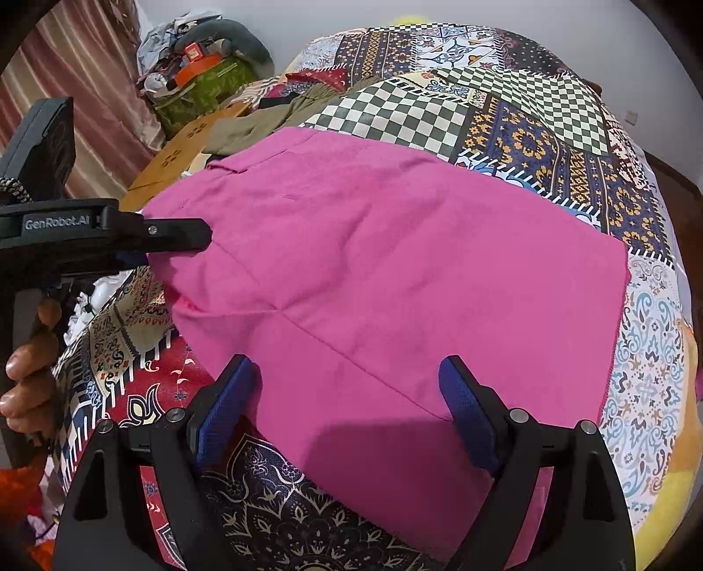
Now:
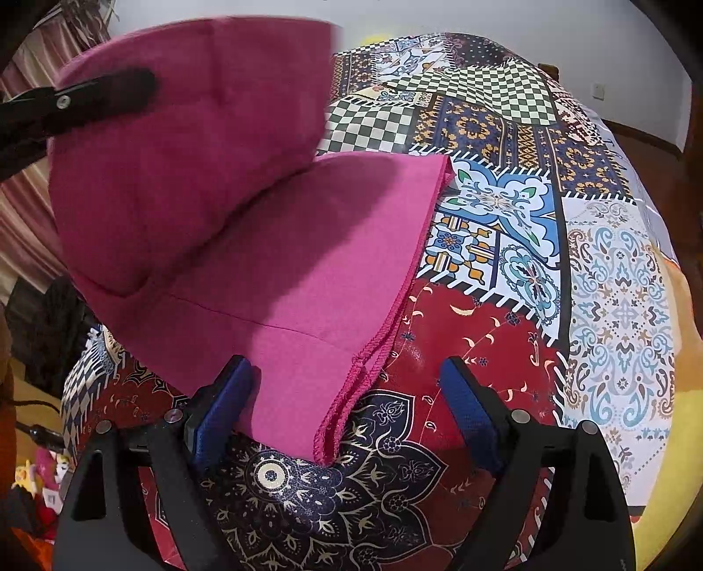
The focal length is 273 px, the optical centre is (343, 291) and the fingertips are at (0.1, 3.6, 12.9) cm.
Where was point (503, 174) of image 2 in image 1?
[554, 204]
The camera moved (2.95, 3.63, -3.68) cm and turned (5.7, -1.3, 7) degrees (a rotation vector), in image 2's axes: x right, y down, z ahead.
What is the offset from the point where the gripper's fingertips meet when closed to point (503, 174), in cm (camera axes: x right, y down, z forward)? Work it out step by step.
Match in image 1: (554, 204)
Lens distortion: too large to triangulate
Depth by eye ≈ 24.5 cm
Right of the camera ≈ 17.8 cm
Down from the camera ≈ -13.0 cm
Offset = (right, down, depth) - fingertips = (17.8, -13.0, 24.5) - (0.1, 3.6, 12.9) = (17.7, -16.6, 11.6) cm
Between the fingers? no
